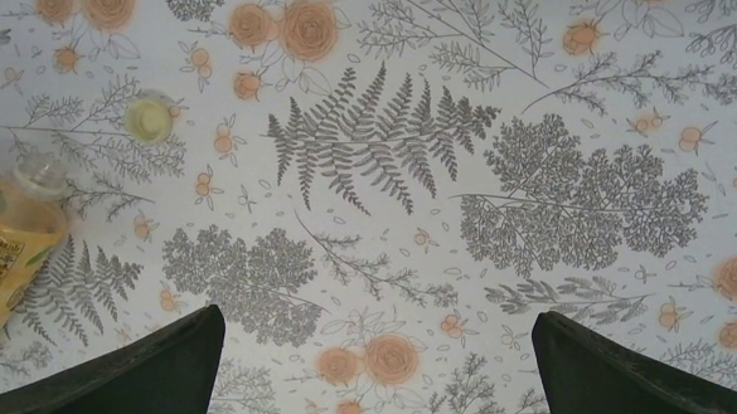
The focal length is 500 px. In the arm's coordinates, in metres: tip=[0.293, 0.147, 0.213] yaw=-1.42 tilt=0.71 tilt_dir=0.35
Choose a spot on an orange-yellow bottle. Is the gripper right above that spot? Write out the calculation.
Orange-yellow bottle: pixel (20, 217)
Spot straight below the gripper: (429, 235)
Offset right in the picture ≈ -0.277 m
Offset up in the picture ≈ 0.012 m
Picture right, in the arm's axes = (cos(yaw), sin(yaw)) = (cos(-1.42), sin(-1.42)) = (0.150, -0.989)
Picture up, in the arm's axes = (-sin(yaw), cos(yaw)) = (0.989, 0.150)
Move = offset right × picture right + offset up × picture up = -0.277 × (0.150, -0.989) + 0.012 × (0.989, 0.150) = (-0.030, 0.276) m
Goal = tip + move = (0.293, 0.147) + (-0.030, 0.276) = (0.263, 0.423) m
Distance to move = √((-0.030)² + 0.276²) = 0.278 m
Lined up (within 0.02 m)? 0.278 ≥ 0.02, so no
